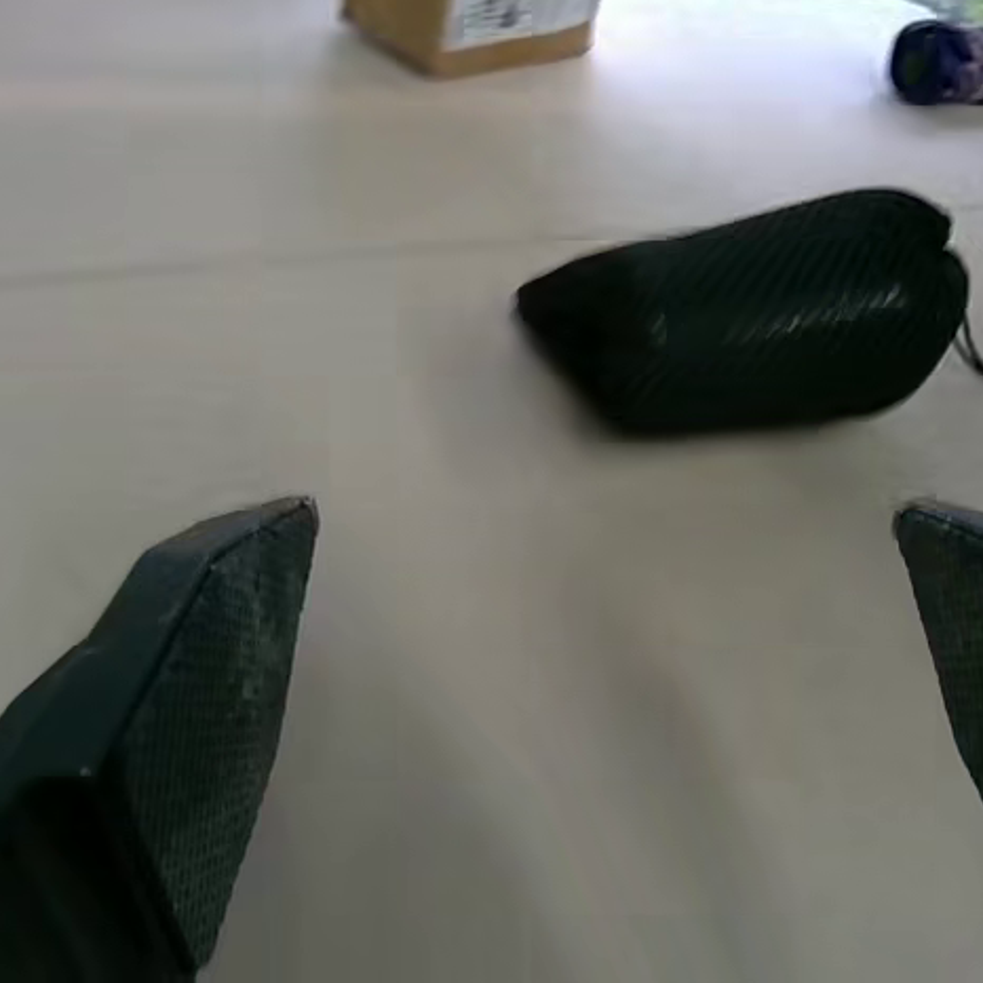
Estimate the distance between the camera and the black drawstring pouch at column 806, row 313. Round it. approximately 21 centimetres
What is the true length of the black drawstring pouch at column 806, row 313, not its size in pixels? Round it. approximately 11 centimetres
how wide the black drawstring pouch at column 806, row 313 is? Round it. approximately 5 centimetres
